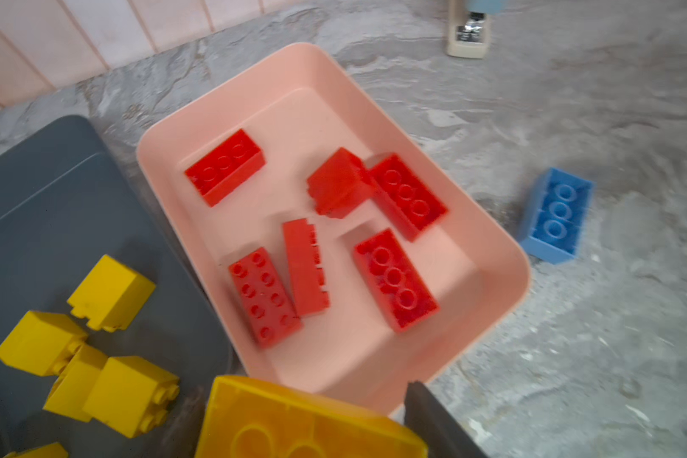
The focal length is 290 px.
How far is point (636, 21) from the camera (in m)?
0.298
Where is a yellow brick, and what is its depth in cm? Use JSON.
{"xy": [110, 296], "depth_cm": 20.4}
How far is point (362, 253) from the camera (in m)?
0.216
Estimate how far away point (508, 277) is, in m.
0.194
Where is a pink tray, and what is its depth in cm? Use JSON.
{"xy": [296, 104], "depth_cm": 29.2}
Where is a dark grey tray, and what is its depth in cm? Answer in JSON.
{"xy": [8, 240], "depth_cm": 26.6}
